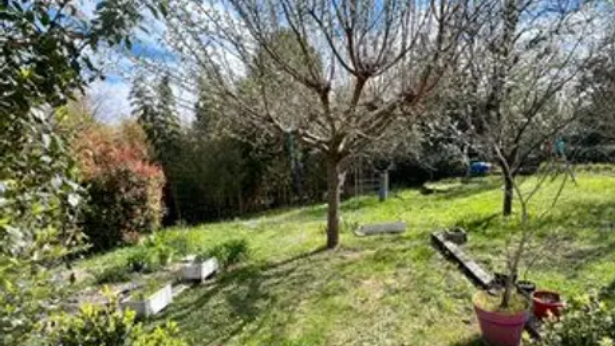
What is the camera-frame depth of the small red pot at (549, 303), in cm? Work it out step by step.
Opposite edges: (531, 305), (563, 305)
Actual size parallel to the image plane ≈ 26.7 cm
Size in pixels = 563 − 531 = 32 px
Focal length ≈ 410 px
Depth = focal length × actual size / size in pixels = 410 × 26.7 / 32 = 342.1 cm
